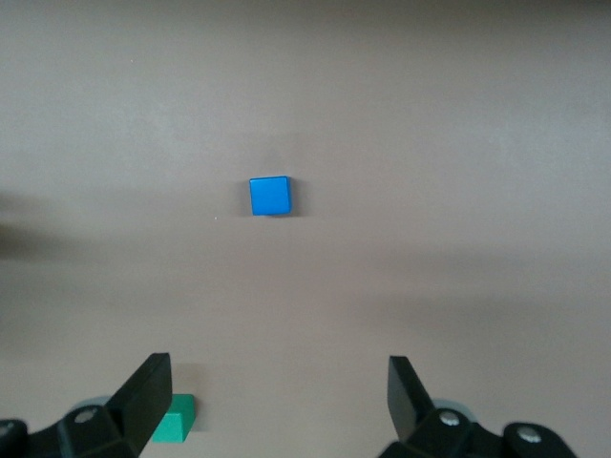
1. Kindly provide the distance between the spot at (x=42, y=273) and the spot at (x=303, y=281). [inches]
16 in
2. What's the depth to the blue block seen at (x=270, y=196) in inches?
19 in
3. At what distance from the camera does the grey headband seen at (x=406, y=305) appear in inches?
I can't tell, because I don't see any grey headband.
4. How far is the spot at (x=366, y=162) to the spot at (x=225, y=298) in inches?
11 in
